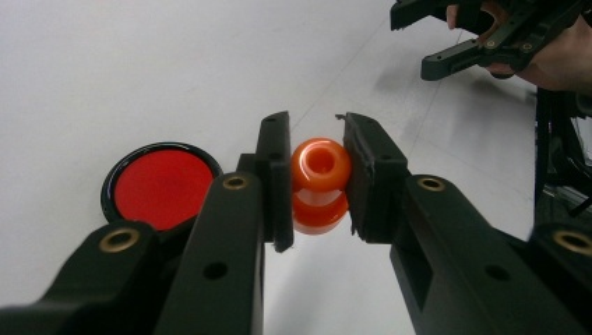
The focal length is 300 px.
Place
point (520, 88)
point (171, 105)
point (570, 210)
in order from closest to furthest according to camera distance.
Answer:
1. point (171, 105)
2. point (520, 88)
3. point (570, 210)

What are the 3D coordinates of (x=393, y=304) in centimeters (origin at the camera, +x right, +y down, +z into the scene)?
(5.7, 8.1, 17.8)

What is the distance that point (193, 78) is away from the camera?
253mm

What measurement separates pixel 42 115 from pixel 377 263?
0.244 m

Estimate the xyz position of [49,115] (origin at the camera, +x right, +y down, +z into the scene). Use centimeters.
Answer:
(-16.8, -3.6, 20.5)

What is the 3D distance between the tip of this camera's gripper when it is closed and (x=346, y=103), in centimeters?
18.1

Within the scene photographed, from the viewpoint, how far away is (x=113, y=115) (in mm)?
215

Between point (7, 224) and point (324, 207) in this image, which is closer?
point (324, 207)

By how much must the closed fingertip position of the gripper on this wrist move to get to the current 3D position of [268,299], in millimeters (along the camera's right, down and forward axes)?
(-20, 77, 58)

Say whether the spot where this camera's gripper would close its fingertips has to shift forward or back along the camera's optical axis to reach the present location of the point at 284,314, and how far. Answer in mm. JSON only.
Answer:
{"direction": "forward", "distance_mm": 55}

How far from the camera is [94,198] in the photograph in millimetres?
178

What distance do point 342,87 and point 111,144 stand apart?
0.651 ft

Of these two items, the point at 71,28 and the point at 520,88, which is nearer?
the point at 71,28

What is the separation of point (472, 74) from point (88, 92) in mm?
388

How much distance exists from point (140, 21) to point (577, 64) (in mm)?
402

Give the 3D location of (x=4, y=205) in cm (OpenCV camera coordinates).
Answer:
(-16.0, 2.1, 16.5)

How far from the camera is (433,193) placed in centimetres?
7.3

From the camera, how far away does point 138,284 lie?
0.053m

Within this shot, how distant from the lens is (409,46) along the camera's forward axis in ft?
1.178

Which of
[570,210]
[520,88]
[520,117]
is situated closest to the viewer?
[520,117]

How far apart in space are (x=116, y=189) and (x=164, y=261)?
0.418 feet

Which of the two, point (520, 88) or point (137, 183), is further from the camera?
point (520, 88)

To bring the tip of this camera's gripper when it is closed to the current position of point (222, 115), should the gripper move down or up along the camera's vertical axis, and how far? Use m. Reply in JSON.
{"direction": "up", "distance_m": 0.036}

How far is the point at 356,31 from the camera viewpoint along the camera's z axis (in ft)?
1.161

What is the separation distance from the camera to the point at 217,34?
29.6cm

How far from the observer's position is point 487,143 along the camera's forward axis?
0.286 m

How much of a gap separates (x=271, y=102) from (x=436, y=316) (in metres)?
0.219
